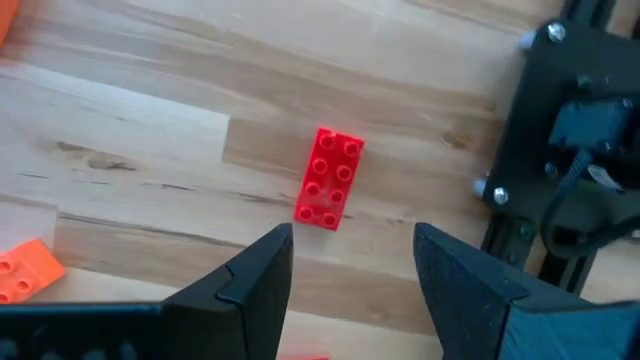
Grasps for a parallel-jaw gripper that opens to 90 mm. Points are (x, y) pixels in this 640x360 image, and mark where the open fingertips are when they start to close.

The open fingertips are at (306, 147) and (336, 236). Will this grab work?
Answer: No

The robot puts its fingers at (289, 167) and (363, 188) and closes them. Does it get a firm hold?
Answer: Yes

